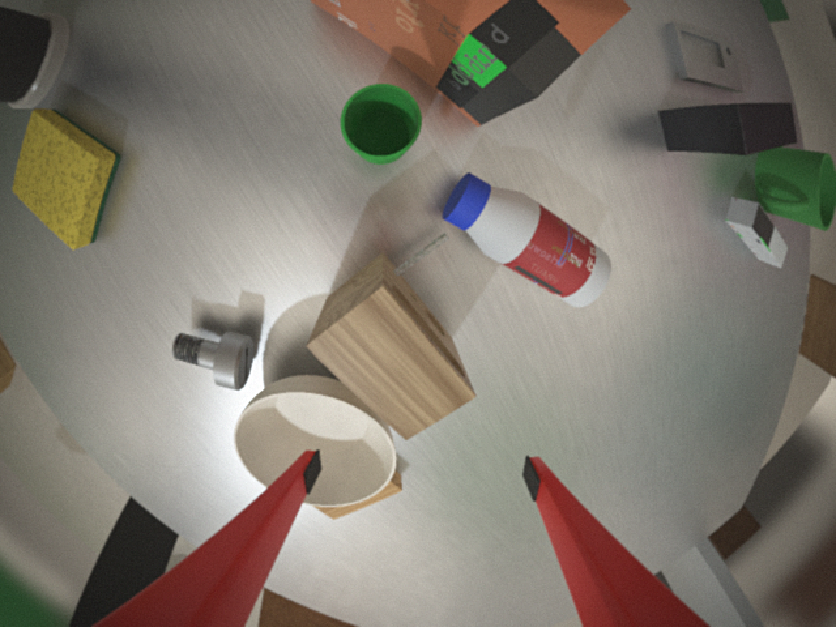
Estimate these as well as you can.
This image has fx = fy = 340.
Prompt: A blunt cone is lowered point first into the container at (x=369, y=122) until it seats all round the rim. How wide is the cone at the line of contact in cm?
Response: about 3.2 centimetres

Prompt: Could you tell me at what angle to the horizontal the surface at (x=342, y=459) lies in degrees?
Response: about 47 deg

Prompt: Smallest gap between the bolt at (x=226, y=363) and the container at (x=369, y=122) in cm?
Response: about 13.2 centimetres

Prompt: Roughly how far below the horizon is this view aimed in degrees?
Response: about 67 deg

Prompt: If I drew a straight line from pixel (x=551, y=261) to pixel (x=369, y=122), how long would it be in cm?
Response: about 12.9 centimetres

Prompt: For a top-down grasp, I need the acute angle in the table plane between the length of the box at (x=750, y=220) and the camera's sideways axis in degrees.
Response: about 20 deg

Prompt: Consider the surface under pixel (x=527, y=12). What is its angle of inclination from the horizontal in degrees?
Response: about 0 deg

